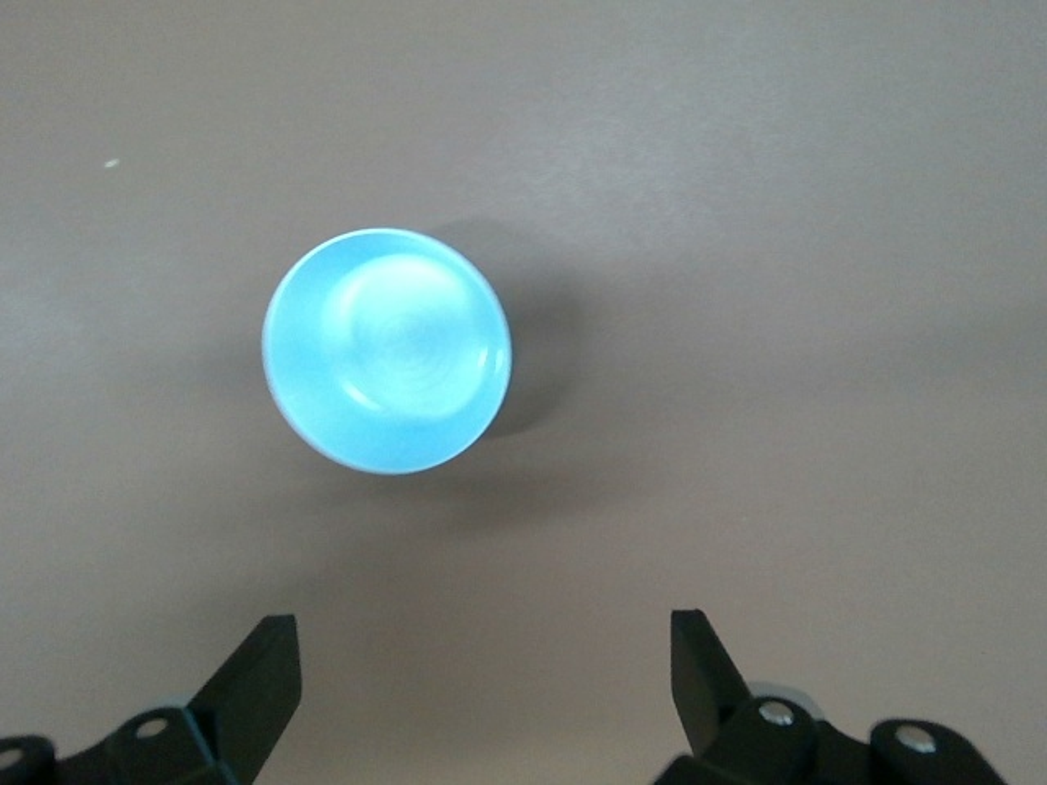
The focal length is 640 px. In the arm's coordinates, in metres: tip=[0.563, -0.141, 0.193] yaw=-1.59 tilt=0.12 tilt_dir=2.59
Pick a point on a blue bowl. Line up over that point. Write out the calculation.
Blue bowl: pixel (386, 352)
Spot straight below the gripper: (526, 421)
Error right in the picture ≈ -0.078 m
Error up in the picture ≈ 0.041 m
Picture right, in the arm's axes = (cos(yaw), sin(yaw)) = (cos(-1.59), sin(-1.59)) = (-0.019, -1.000)
Picture up, in the arm's axes = (-sin(yaw), cos(yaw)) = (1.000, -0.019)
Move = error right × picture right + error up × picture up = -0.078 × (-0.019, -1.000) + 0.041 × (1.000, -0.019) = (0.042, 0.077) m
New position = tip + move = (0.563, -0.141) + (0.042, 0.077) = (0.605, -0.064) m
Distance to move = √(0.042² + 0.077²) = 0.088 m
Lined up to begin with (within 0.02 m)? 0.088 ≥ 0.02, so no
